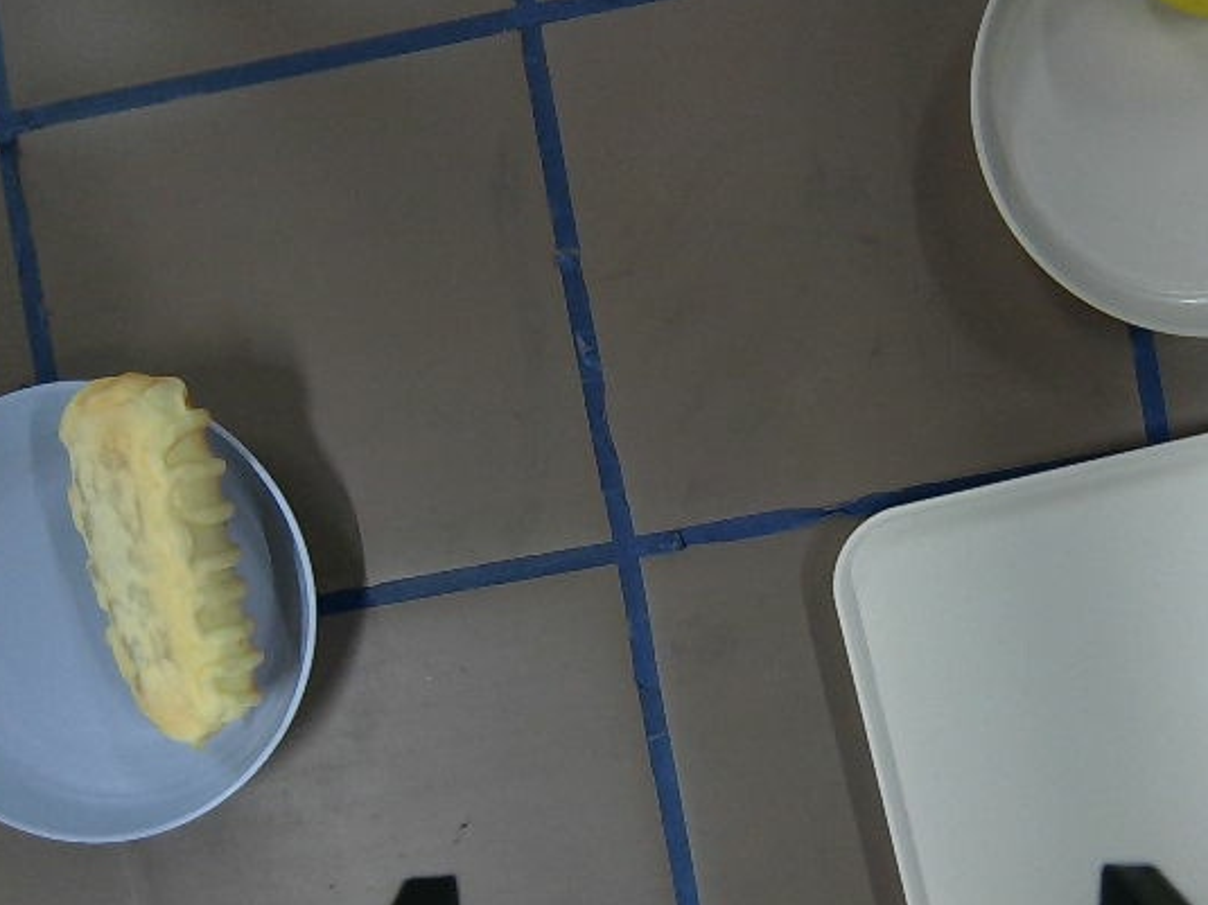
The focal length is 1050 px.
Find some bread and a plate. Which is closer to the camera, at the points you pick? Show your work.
Bread: at (168, 556), depth ≈ 41.2 cm
Plate: at (57, 743), depth ≈ 47.5 cm
Compare the depths: 41.2 < 47.5
Closer to the camera: bread
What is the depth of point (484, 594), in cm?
47.0
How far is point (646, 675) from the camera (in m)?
0.468
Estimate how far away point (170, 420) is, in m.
0.411
